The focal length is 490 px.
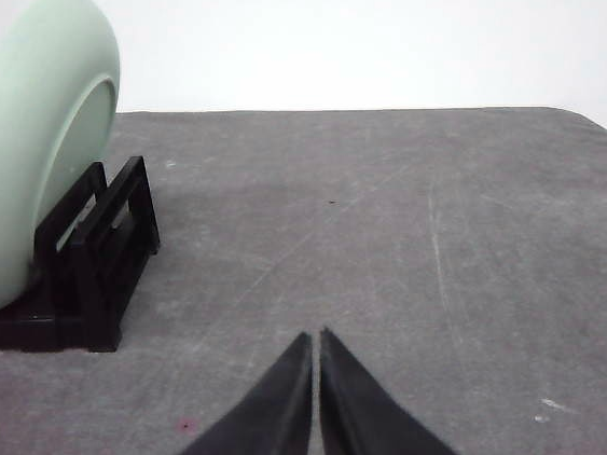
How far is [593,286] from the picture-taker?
1.136 feet

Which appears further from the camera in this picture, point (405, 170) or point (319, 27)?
point (319, 27)

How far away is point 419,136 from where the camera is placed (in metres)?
0.614

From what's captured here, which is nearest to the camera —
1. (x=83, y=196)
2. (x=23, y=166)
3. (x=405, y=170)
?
(x=23, y=166)

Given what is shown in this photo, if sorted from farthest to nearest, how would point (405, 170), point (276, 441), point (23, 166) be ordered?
point (405, 170)
point (23, 166)
point (276, 441)

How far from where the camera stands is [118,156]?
558 millimetres

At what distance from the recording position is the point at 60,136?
243 millimetres

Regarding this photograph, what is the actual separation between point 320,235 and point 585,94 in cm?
54.1

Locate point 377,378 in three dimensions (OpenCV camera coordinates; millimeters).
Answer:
(42, 86, 275)

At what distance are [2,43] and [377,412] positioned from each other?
22.3cm

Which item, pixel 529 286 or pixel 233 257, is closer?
pixel 529 286

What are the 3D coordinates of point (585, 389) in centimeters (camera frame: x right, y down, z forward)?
(15.7, 9.0, 26.7)

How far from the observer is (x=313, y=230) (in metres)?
0.418

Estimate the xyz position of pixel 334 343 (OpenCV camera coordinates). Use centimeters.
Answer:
(0.7, 2.8, 11.6)

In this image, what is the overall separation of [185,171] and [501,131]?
1.320ft

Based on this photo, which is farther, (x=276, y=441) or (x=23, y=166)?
(x=23, y=166)

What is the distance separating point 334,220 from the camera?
0.431m

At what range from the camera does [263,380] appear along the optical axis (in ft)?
0.319

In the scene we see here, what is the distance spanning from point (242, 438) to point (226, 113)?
2.147ft

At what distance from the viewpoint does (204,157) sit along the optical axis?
55.6 centimetres

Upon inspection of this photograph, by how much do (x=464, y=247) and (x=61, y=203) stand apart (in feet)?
0.953

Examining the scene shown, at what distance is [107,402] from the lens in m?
0.263

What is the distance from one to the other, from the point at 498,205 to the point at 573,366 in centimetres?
20.1
